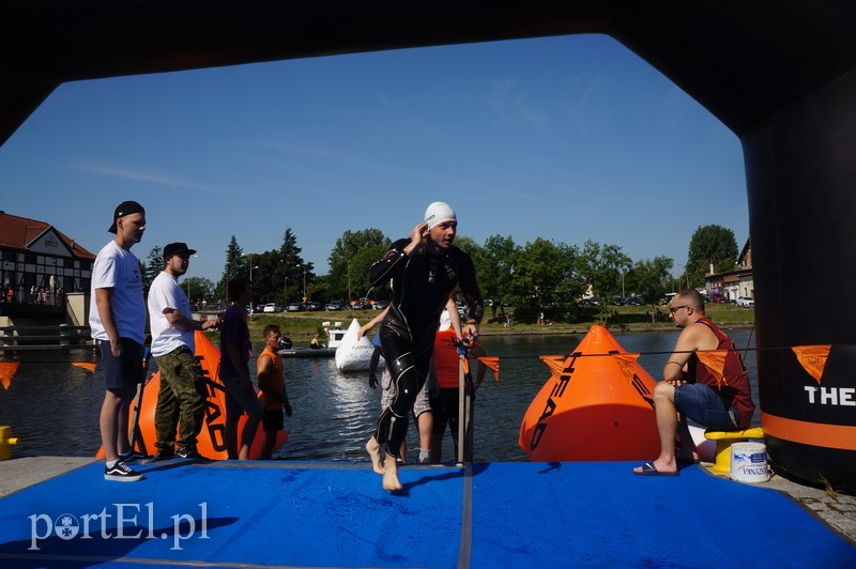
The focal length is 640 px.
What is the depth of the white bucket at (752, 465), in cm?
446.9
